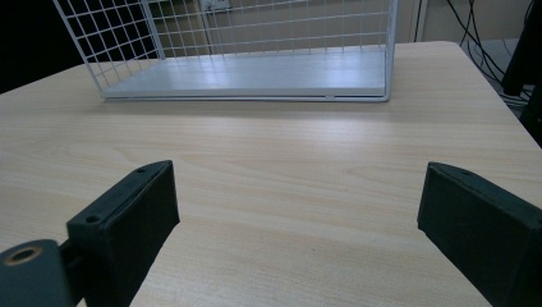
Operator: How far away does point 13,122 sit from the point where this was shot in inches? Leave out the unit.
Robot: 15
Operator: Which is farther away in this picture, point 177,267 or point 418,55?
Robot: point 418,55
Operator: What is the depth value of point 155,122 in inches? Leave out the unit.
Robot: 13
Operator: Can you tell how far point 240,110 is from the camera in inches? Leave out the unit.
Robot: 13
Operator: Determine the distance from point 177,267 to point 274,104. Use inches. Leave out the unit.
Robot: 8
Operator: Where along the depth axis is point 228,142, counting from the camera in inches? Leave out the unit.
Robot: 11
